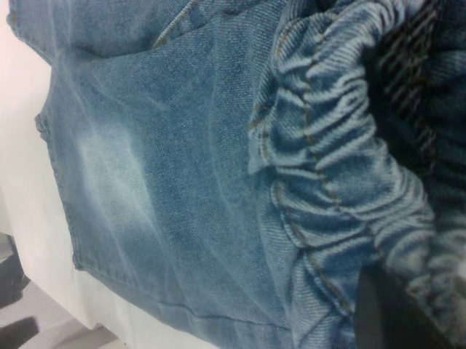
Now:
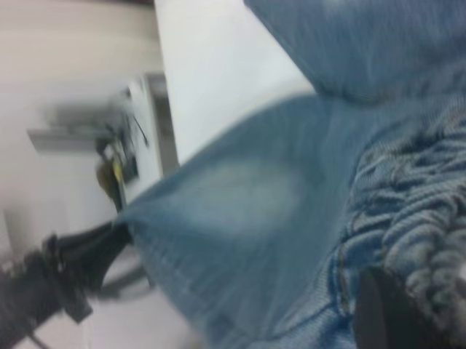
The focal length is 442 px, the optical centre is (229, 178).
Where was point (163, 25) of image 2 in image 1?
out of view
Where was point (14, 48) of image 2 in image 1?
out of view
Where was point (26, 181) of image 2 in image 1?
out of view
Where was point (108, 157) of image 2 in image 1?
out of view
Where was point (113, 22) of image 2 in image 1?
out of view
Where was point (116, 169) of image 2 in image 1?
out of view
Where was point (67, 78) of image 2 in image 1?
out of view
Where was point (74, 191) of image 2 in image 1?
out of view
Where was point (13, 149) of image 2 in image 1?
out of view
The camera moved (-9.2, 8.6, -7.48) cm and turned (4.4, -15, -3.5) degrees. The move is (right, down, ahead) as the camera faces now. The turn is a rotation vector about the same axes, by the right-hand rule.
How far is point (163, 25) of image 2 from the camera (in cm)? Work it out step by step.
Same point in image 1: out of view, so can't triangulate
Depth ~ 92.0 cm
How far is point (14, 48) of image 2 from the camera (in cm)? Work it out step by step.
Same point in image 1: out of view, so can't triangulate
Depth ~ 98.8 cm
